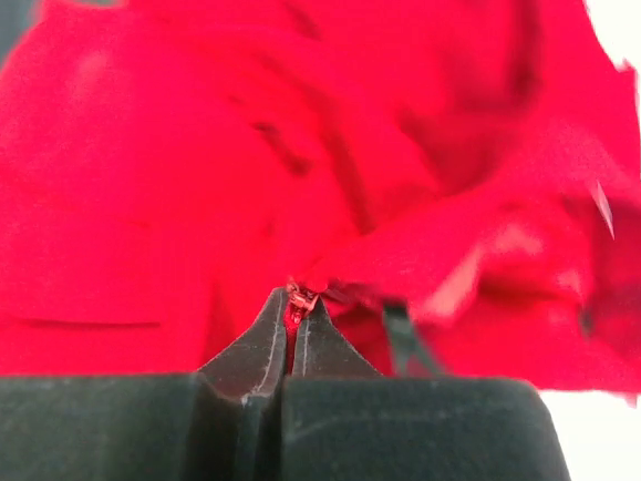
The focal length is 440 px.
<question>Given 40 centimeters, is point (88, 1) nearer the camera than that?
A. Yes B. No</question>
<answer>A</answer>
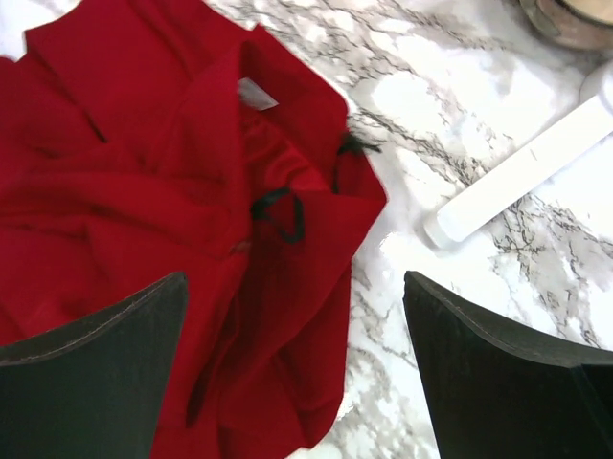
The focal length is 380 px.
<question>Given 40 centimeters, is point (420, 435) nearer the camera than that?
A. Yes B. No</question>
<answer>A</answer>
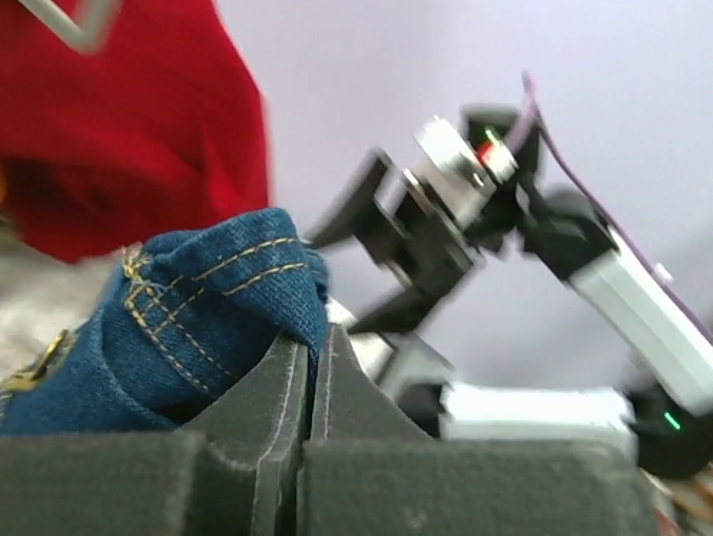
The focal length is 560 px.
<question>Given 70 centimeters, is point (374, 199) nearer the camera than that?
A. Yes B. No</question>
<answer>A</answer>
